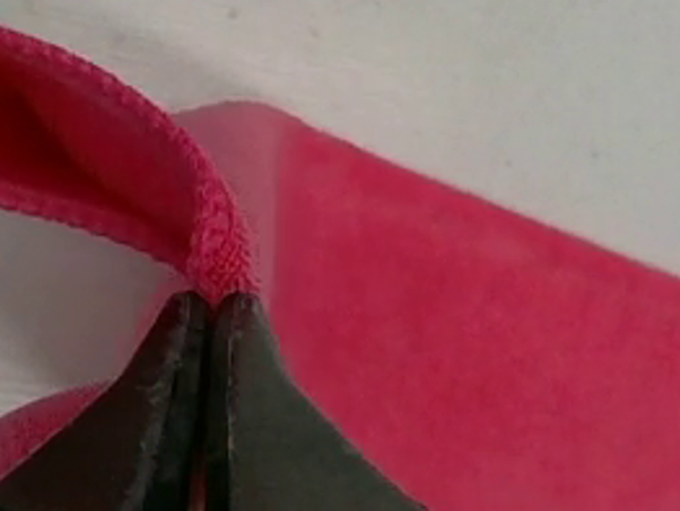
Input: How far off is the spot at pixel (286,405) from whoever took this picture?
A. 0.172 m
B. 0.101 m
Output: B. 0.101 m
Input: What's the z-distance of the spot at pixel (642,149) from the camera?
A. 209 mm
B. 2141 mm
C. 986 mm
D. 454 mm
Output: D. 454 mm
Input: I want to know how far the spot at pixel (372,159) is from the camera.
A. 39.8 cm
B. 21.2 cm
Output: A. 39.8 cm
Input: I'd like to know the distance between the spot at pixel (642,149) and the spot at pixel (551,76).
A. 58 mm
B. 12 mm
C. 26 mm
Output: A. 58 mm
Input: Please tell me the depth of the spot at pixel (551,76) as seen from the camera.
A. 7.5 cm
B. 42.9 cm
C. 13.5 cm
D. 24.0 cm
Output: B. 42.9 cm
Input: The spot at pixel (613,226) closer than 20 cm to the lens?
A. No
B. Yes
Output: A. No
